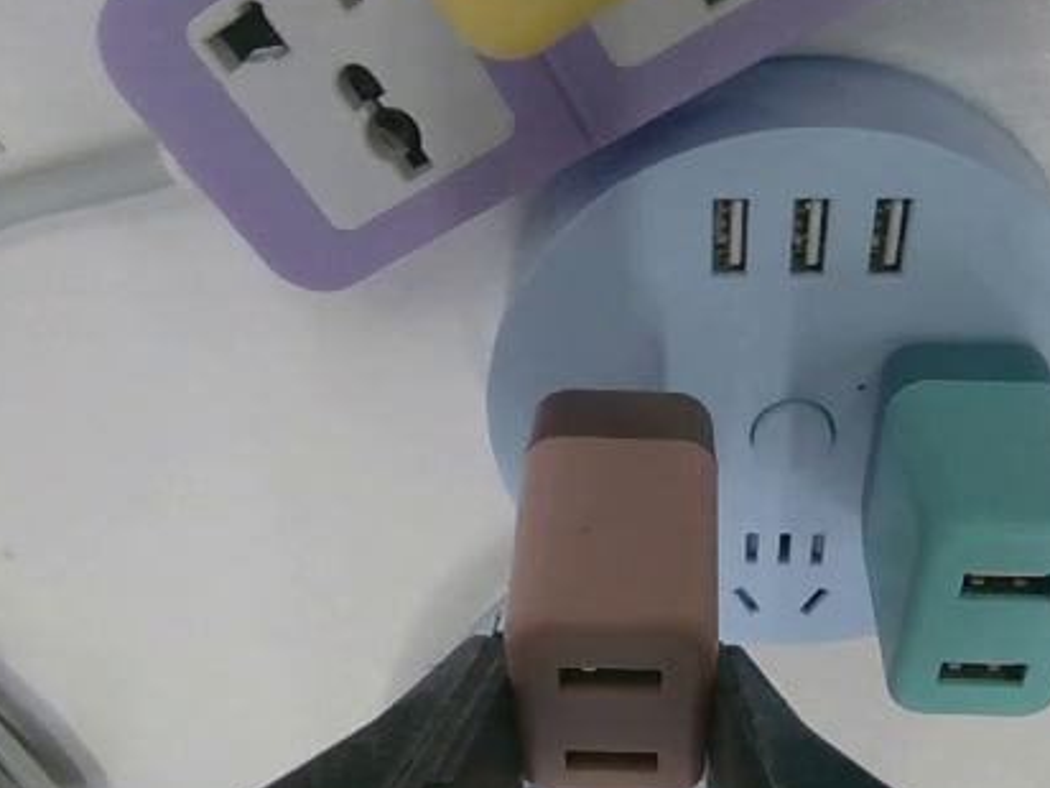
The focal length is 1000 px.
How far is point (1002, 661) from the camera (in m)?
0.144
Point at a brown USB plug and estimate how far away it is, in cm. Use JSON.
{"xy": [618, 575], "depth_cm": 12.4}
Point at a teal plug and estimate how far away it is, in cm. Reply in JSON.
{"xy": [987, 536], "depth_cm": 12.9}
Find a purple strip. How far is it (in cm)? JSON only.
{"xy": [307, 103], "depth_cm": 13.8}
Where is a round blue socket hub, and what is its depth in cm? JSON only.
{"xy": [638, 281], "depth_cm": 15.7}
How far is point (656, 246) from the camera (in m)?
0.153
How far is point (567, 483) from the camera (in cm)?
13.2
